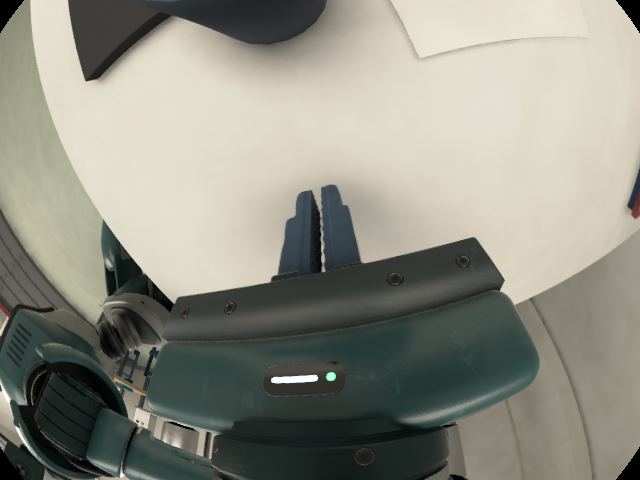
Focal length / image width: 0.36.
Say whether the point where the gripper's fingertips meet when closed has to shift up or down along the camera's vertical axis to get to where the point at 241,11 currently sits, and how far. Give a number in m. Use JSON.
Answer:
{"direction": "up", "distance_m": 0.066}

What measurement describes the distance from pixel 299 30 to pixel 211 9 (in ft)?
0.314

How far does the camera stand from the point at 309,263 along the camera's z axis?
9.3cm

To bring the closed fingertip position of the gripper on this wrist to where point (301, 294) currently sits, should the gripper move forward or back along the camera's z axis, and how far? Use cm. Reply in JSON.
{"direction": "back", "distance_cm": 8.6}

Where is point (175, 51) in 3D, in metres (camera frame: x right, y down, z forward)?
(-0.121, -0.158, 0.119)

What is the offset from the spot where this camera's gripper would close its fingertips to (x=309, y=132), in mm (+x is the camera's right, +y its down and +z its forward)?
(-9, -64, 26)

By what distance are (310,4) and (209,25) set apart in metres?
0.055

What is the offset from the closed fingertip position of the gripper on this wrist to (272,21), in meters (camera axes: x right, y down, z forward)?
(-0.025, -0.086, -0.073)

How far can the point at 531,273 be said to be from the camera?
0.311 meters

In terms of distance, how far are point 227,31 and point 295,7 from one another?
0.135 feet

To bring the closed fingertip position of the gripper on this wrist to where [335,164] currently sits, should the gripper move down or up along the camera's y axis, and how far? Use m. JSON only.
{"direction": "up", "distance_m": 0.041}

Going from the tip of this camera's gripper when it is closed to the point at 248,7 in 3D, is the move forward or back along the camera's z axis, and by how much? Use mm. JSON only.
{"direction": "back", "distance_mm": 97}

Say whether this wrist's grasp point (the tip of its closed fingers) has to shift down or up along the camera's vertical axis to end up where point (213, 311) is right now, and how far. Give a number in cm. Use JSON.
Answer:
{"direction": "down", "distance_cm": 4.9}

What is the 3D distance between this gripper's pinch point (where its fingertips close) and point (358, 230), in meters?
0.101

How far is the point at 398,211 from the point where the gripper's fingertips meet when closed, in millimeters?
112

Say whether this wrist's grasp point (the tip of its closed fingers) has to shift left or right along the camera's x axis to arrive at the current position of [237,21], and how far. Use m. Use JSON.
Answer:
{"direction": "left", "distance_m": 0.038}

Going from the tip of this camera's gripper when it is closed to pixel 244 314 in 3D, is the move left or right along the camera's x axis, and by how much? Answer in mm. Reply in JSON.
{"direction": "left", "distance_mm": 23}

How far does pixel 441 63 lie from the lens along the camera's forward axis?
0.435 feet

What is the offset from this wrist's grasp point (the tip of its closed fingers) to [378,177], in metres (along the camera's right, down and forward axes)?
(0.054, -0.032, 0.053)

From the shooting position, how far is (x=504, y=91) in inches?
5.40
